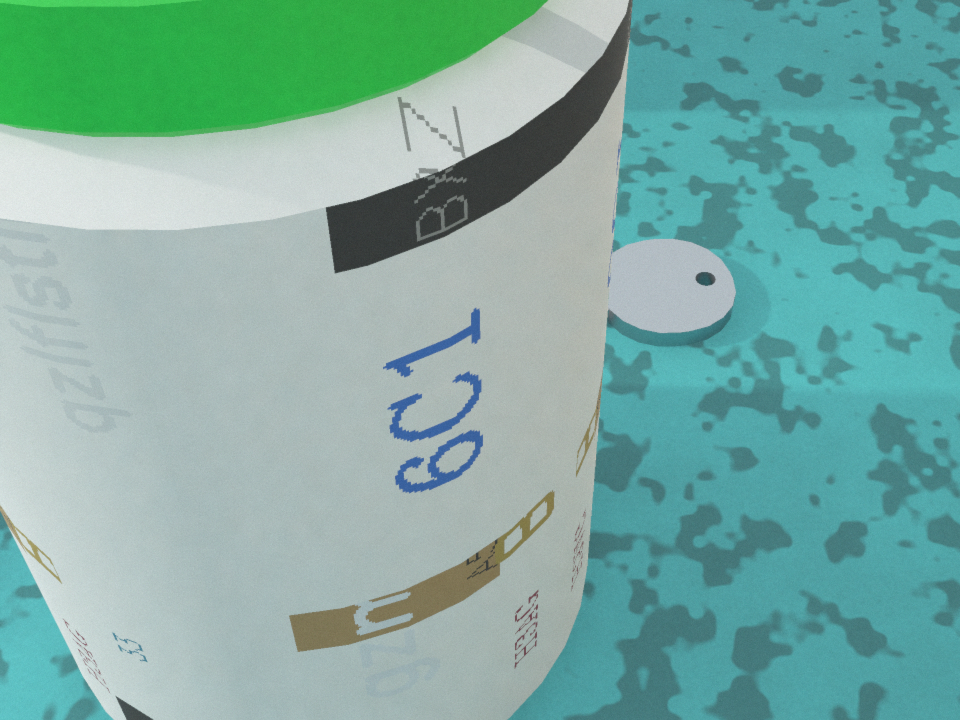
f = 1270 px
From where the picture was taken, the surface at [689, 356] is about 242 millimeters away.
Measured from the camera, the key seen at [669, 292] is 248 millimeters away.
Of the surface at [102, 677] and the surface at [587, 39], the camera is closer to the surface at [587, 39].
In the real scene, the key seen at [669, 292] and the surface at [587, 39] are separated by 137 millimeters, point to point.
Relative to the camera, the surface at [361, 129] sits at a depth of 103 millimeters.
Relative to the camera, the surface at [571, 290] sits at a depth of 134 millimeters.
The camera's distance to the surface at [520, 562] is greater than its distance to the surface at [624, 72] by 29 millimeters.
